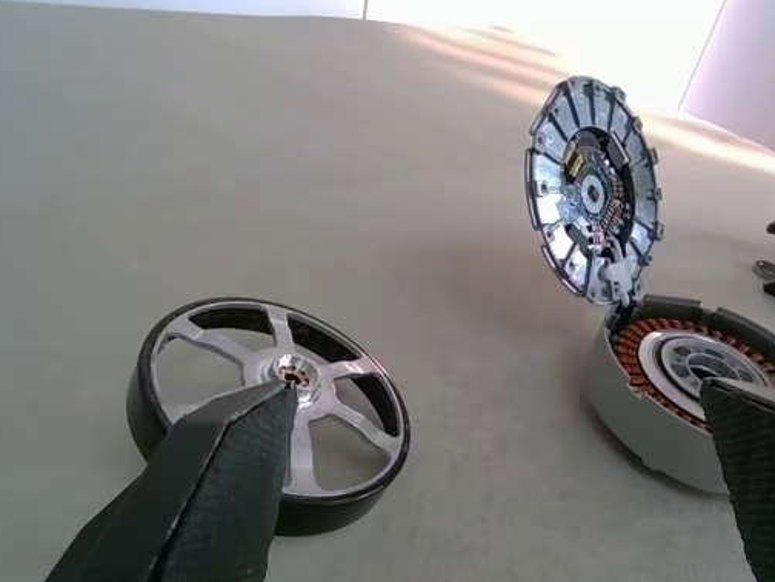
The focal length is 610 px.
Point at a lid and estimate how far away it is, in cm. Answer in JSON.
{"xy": [591, 183], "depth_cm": 24.2}
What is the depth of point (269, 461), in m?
0.091
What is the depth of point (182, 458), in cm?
7.1
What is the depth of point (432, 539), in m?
0.179
